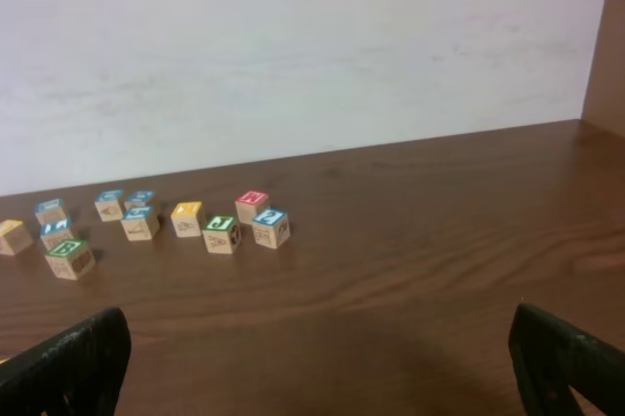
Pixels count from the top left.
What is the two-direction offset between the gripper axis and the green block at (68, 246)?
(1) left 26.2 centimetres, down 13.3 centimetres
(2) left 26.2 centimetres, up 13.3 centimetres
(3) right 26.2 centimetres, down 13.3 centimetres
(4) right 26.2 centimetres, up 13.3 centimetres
(1) left 26.2 centimetres, down 13.3 centimetres
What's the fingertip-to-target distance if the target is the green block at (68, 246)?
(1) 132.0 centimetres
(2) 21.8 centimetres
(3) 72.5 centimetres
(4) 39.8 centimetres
(4) 39.8 centimetres
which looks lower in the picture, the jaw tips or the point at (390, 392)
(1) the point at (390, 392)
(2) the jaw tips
(1) the point at (390, 392)
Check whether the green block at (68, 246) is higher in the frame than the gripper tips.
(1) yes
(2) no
(1) yes
